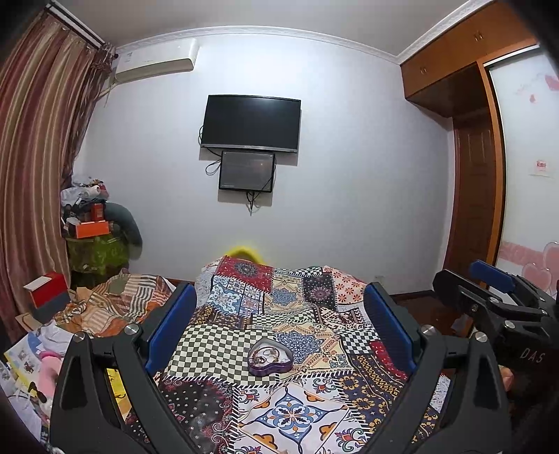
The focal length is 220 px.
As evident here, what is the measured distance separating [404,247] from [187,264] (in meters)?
1.985

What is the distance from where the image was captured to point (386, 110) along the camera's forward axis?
5.240 ft

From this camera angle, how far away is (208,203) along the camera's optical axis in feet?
5.220

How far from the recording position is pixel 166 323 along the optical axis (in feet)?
0.268

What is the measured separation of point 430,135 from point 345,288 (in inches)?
75.12

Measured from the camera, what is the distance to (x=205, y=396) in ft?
0.922

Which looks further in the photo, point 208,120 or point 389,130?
point 389,130

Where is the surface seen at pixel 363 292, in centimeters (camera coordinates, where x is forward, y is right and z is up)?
(89.2, 37.9, -30.3)

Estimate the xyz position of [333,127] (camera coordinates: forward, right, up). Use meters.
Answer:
(1.586, 0.439, 0.800)

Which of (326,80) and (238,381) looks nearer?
(238,381)

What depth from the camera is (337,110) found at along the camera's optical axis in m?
1.567

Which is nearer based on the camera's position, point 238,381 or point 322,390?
point 322,390

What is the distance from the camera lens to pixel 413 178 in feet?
5.639

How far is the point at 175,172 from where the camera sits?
60.04 inches

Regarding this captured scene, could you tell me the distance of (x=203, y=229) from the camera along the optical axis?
1.620 m

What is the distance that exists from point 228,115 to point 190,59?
67.3 centimetres

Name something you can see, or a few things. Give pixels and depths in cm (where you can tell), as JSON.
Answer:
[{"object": "wooden wardrobe", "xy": [489, 175]}, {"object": "patchwork bedspread", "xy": [297, 412]}, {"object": "purple heart-shaped tin", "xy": [270, 357], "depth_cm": 41.1}, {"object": "TV", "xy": [250, 124], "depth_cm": 146.2}, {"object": "striped blanket", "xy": [115, 307], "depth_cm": 75.2}, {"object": "curtain", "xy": [35, 175]}]

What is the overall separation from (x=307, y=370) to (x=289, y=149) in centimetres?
143.5
